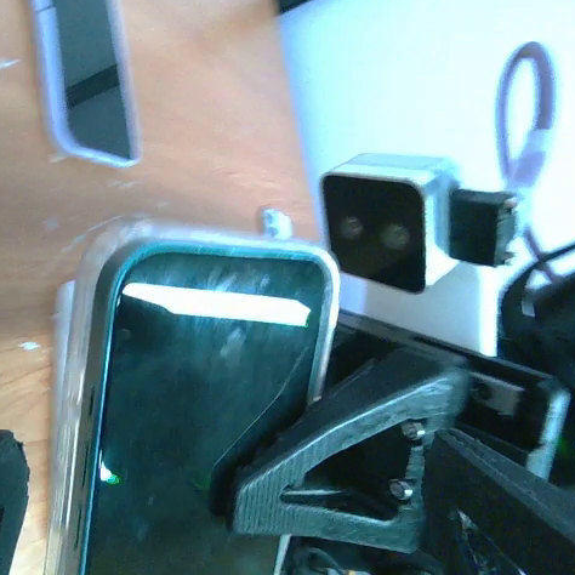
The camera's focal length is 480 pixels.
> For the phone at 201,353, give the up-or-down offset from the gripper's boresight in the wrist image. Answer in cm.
up by 1.0
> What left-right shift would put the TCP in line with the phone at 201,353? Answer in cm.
left by 0.5
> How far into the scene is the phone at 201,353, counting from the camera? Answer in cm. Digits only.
11.3
